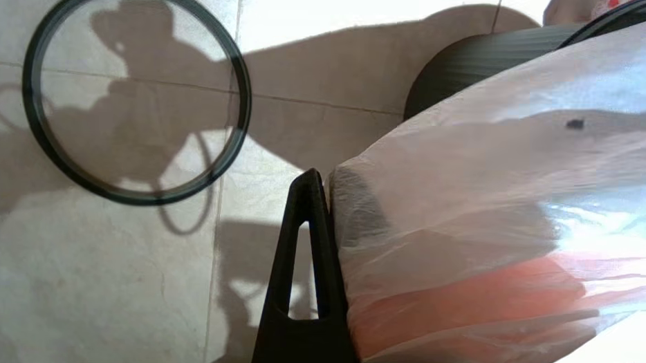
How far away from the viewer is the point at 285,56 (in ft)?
1.74

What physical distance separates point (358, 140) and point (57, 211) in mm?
388

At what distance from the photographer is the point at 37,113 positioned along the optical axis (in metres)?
0.49

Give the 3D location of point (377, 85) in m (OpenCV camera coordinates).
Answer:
(0.064, -0.115, 0.555)

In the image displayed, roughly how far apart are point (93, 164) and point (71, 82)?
0.10 metres

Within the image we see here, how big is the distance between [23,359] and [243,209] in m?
0.38

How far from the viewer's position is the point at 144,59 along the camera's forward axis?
0.51 m

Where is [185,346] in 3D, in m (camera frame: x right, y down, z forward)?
(-0.196, 0.234, 0.617)

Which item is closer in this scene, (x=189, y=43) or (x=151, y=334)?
(x=189, y=43)

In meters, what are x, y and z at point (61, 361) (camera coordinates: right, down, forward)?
(-0.368, 0.253, 0.595)

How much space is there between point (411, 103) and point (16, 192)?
49.6 cm

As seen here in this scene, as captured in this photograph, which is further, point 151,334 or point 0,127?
point 151,334

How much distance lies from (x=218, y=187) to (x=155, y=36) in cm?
18.8

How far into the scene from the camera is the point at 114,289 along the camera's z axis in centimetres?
57.9

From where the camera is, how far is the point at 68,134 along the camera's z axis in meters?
0.51

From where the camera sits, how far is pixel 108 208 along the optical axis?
548 mm

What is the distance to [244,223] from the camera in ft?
1.90

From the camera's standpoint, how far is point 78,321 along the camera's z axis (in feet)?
1.91

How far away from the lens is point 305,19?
1.714 ft

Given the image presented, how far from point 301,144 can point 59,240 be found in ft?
1.09
